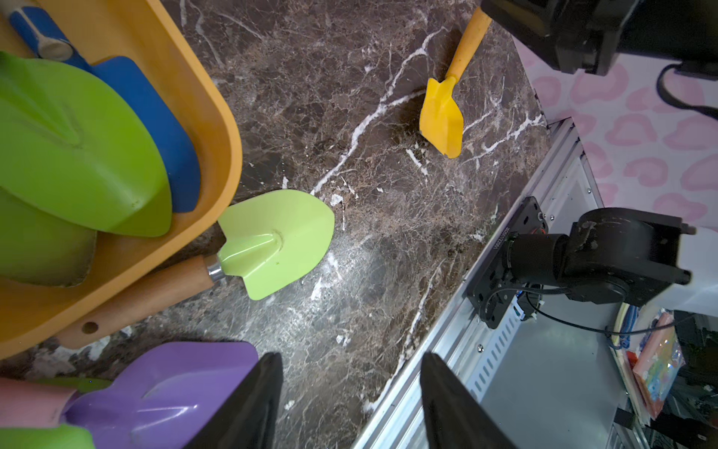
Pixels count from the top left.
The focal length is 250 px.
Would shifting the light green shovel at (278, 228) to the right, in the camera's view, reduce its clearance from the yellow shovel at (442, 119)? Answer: Yes
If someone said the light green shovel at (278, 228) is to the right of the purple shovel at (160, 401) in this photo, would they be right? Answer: Yes
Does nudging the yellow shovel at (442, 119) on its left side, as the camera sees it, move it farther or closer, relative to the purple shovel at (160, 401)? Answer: Farther
